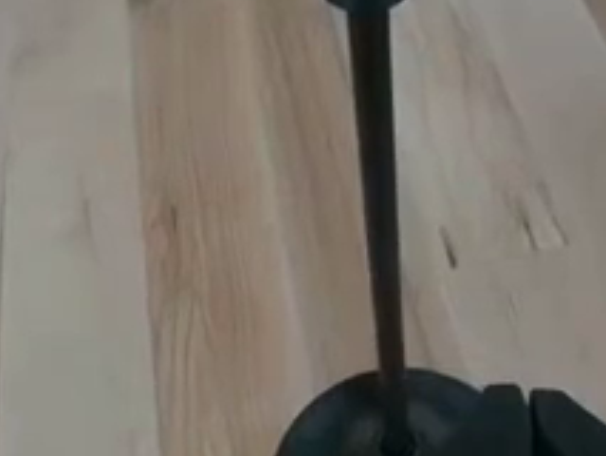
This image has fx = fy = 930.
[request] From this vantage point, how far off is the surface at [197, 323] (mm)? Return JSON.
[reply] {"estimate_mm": 278}
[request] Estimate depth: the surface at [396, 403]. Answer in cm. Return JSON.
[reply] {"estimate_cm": 20.1}
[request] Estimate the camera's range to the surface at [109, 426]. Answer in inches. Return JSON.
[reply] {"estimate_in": 10.3}
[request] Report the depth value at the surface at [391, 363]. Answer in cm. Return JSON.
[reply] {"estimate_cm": 18.6}
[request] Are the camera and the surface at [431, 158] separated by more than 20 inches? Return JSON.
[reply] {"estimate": false}
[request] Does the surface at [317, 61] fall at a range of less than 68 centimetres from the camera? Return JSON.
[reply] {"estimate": true}
